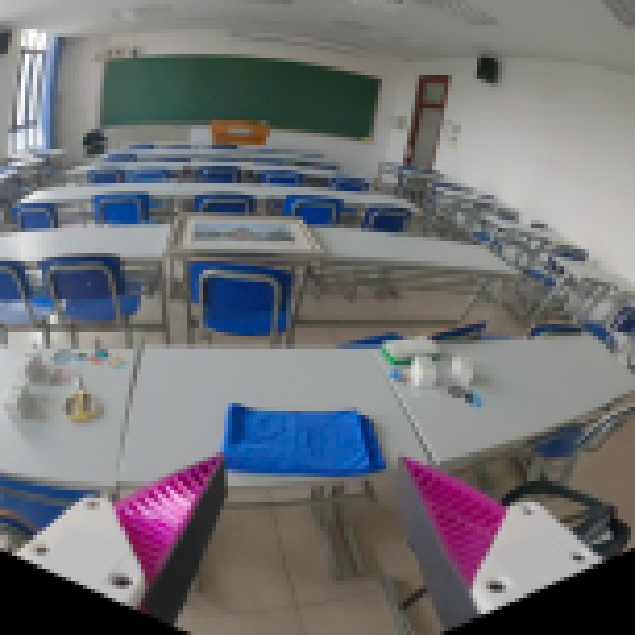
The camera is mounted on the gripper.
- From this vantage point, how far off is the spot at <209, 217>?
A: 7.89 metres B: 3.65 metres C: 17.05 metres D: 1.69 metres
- D
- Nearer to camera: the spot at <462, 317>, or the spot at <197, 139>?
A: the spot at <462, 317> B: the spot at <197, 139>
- A
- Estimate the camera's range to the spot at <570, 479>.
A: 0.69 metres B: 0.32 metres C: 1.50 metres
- C
